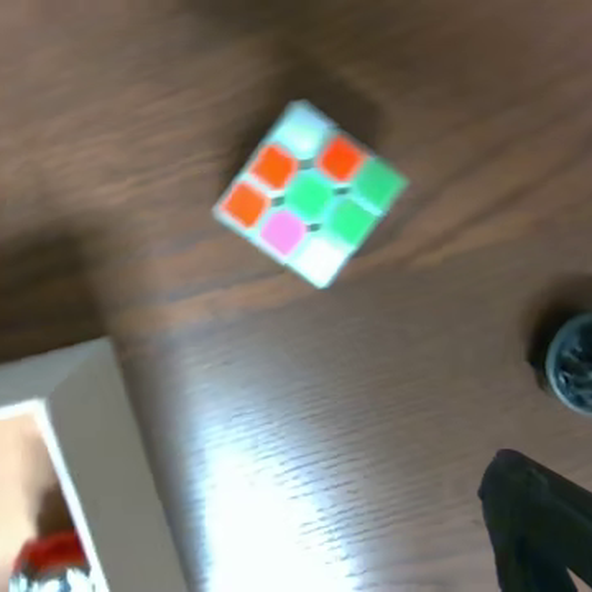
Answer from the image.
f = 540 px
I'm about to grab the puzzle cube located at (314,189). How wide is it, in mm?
My estimate is 57 mm.
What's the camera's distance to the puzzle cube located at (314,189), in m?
Approximately 0.215 m.
